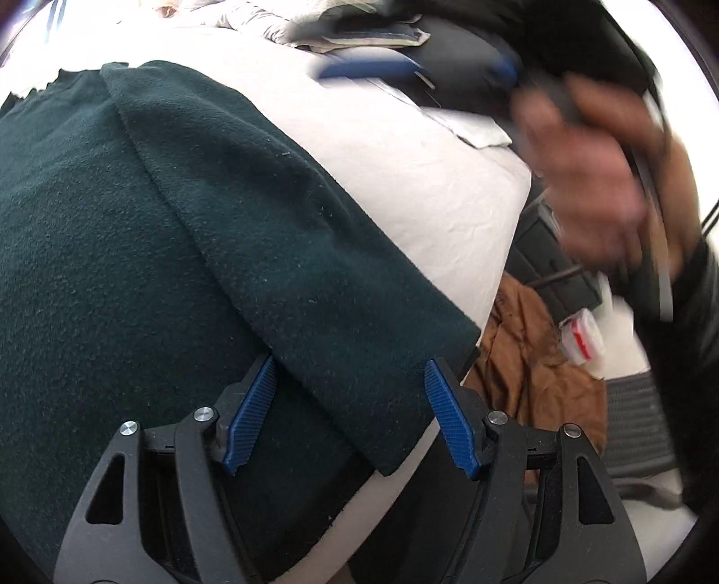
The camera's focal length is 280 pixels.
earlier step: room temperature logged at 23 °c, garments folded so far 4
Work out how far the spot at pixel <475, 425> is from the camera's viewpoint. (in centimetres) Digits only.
7.2
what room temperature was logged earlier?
23 °c
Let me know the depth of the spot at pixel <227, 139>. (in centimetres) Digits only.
13.1
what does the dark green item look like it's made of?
soft fleece-like fabric
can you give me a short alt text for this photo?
dark green garment laid over a white surface, seen from a gripper's camera.
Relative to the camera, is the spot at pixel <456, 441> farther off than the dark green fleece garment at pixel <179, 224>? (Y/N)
N.
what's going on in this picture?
a gripper with blue pads is over a dark green garment on a white bed-like surface, while a hand on the right holds another blurry black and blue device.
